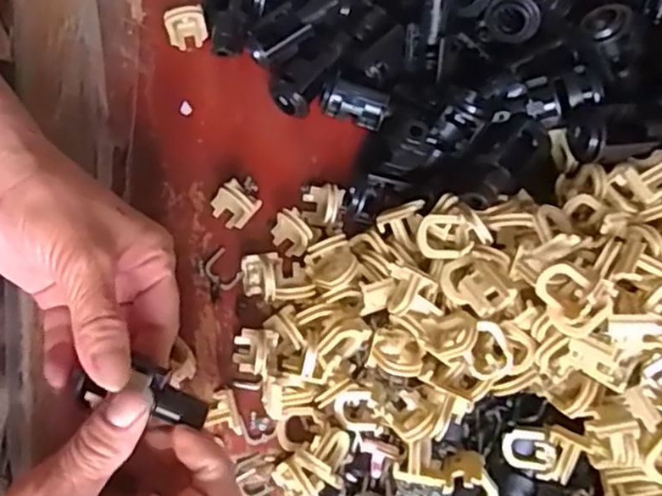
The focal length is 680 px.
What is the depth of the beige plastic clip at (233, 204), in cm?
35.3
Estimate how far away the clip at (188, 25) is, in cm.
37.0
